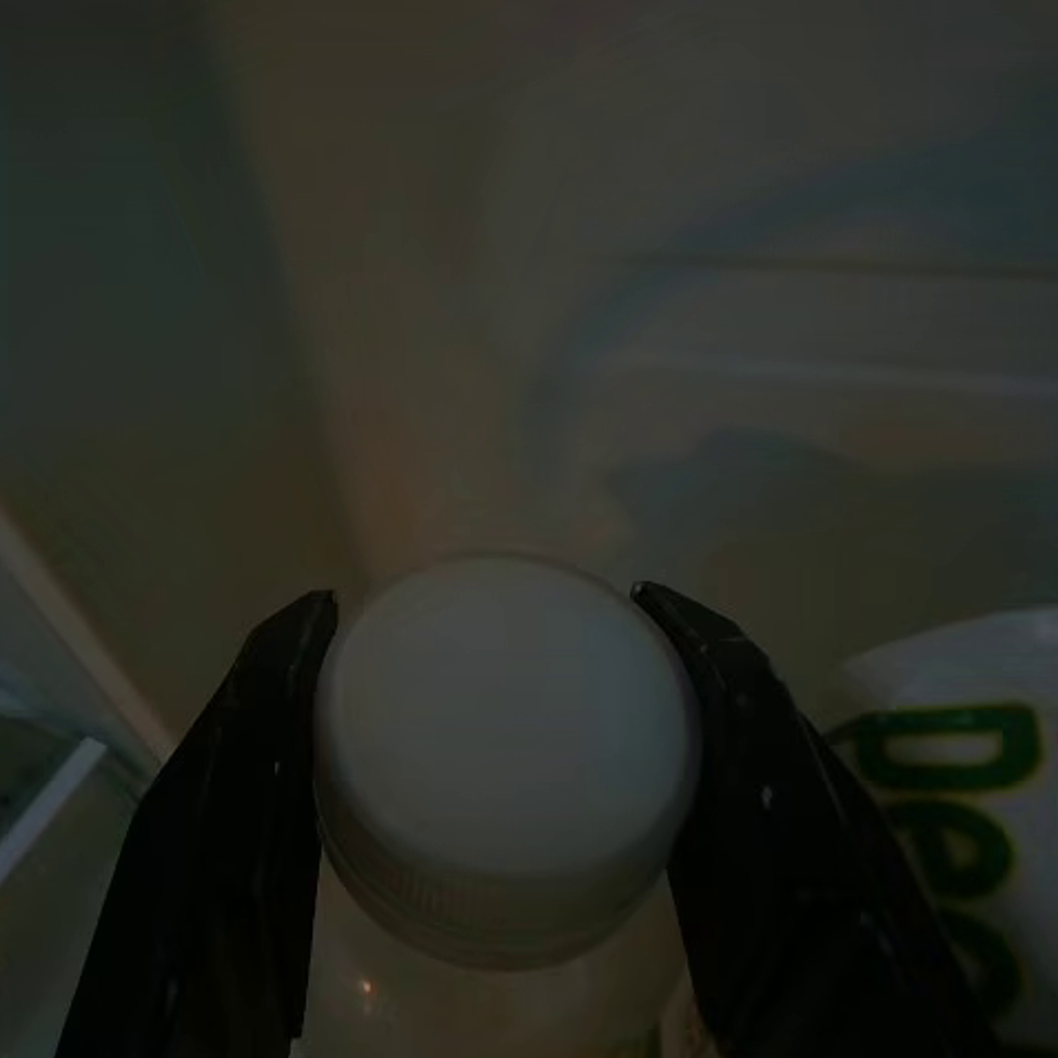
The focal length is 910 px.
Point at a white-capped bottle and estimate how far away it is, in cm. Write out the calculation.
Position in the image: (502, 744)
Edges: (318, 805), (679, 823)
Apparent size = sqrt((679 - 318)^2 + (823 - 805)^2) = 361 px
True size: about 3.1 cm
Depth = focal length * true size / apparent size = 910 * 3.1 / 361 = 7.8 cm
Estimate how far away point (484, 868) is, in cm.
7.2
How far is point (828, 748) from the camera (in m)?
0.078
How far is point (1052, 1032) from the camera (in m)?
0.074
